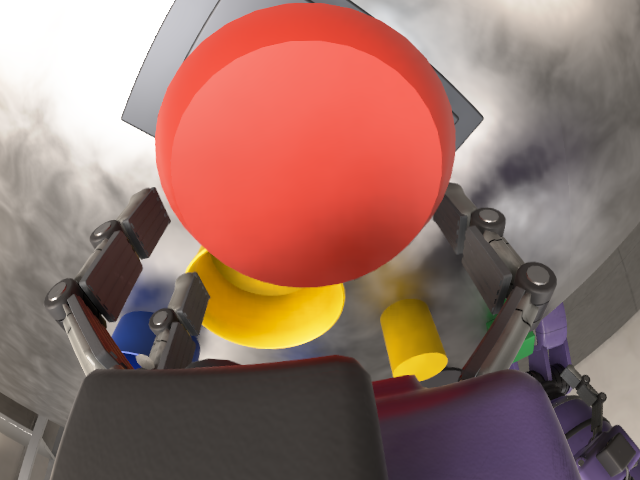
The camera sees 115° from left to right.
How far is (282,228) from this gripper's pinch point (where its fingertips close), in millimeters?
69

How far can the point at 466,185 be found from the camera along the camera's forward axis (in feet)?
0.809

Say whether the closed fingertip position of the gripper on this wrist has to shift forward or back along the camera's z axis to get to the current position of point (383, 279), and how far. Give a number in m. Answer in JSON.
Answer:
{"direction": "forward", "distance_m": 0.150}

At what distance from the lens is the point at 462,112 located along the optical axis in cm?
16.2

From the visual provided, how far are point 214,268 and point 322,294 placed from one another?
3.92 inches

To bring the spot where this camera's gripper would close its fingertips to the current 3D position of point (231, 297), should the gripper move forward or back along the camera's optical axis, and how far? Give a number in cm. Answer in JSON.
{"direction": "forward", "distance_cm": 12.7}

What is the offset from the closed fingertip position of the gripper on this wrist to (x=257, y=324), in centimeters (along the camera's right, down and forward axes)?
(-4.8, 8.3, 12.0)

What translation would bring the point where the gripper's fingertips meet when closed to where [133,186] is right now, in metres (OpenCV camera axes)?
(-0.145, -0.036, 0.075)

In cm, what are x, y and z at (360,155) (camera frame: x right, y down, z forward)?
(1.0, -2.0, 7.4)

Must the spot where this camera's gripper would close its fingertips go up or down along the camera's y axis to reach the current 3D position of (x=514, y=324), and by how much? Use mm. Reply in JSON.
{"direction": "down", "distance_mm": 31}

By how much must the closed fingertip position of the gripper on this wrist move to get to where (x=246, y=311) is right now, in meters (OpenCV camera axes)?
(-0.059, 0.073, 0.127)

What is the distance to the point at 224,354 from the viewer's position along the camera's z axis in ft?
1.203

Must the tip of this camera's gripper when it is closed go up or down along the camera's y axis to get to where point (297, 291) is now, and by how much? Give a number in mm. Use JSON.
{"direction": "down", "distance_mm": 57}

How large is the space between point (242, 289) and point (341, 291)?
11.6 cm

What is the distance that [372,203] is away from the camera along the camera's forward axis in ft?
0.270

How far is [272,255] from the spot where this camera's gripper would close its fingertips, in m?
0.065

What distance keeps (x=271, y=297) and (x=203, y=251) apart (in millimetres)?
119

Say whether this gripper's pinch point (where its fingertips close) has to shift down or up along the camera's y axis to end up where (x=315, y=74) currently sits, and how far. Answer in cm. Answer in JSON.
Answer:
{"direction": "up", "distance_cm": 2.8}

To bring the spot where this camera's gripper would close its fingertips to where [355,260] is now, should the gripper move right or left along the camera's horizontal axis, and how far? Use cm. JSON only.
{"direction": "right", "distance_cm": 1.8}

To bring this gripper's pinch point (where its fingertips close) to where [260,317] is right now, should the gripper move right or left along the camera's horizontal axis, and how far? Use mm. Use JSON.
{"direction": "left", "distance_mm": 46}
